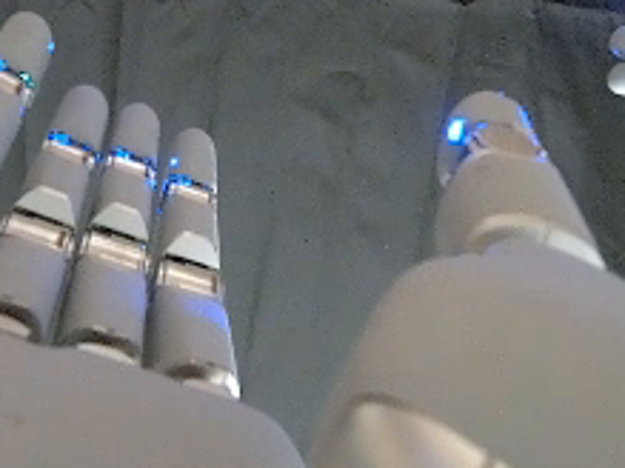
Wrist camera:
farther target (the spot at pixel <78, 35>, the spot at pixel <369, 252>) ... the spot at pixel <369, 252>
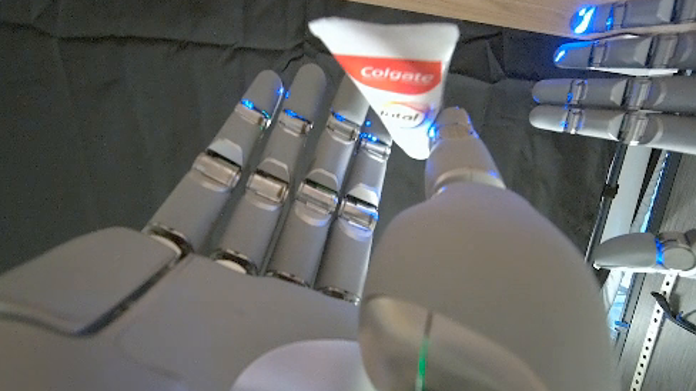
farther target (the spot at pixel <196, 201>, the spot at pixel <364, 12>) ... the spot at pixel <364, 12>
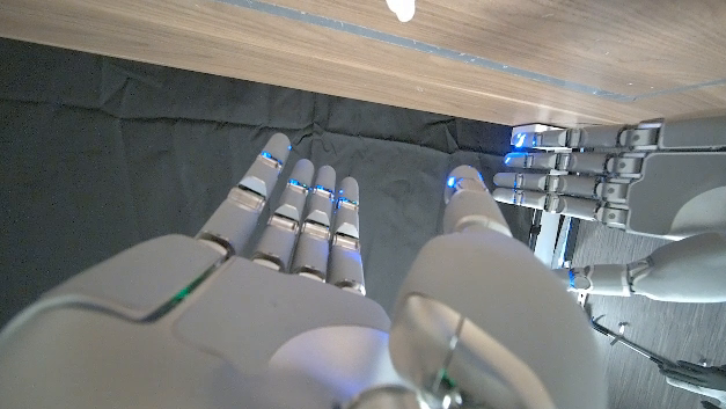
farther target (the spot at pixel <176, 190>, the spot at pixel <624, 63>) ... the spot at pixel <176, 190>
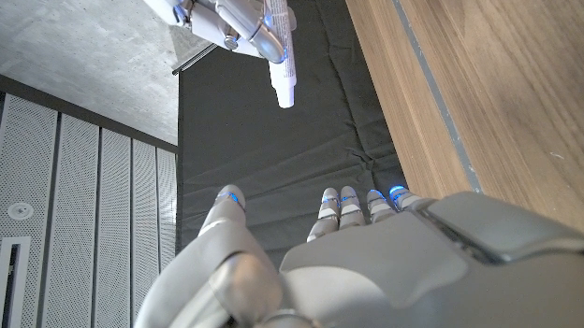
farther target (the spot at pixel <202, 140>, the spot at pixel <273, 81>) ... the spot at pixel <202, 140>
